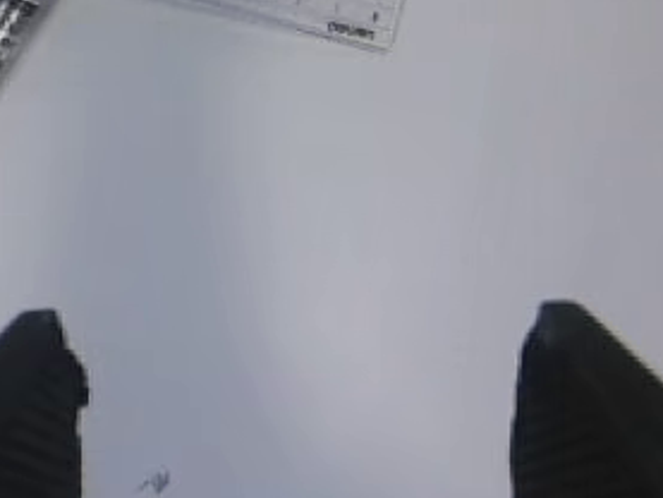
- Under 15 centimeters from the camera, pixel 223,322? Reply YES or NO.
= NO.
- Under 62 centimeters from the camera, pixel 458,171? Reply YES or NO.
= YES.
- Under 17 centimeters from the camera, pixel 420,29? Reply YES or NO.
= NO.
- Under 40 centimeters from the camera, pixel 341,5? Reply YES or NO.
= YES.
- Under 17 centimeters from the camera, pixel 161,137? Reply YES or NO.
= NO.
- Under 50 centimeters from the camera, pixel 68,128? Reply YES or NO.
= YES.
